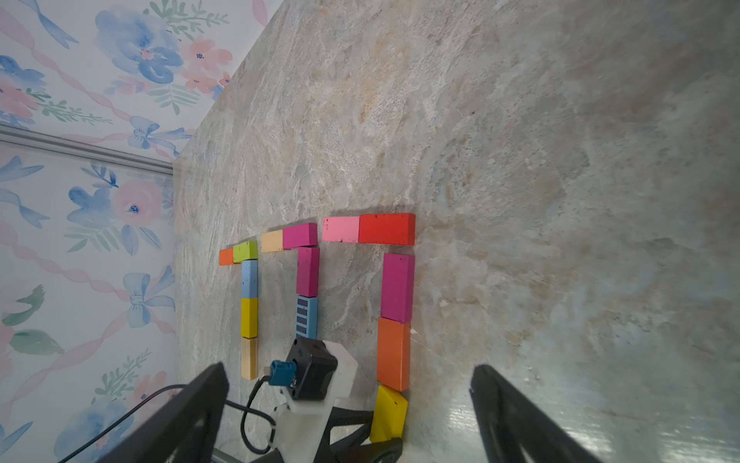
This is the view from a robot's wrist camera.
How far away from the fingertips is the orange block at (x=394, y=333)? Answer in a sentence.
Right now, the orange block at (x=394, y=333) is 173 millimetres from the gripper tips.
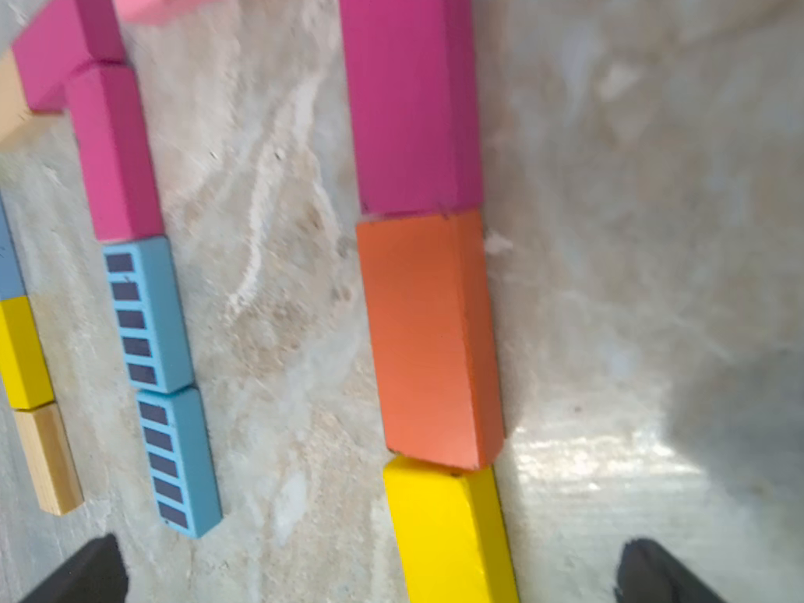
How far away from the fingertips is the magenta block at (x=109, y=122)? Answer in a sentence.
Right now, the magenta block at (x=109, y=122) is 178 millimetres from the gripper tips.
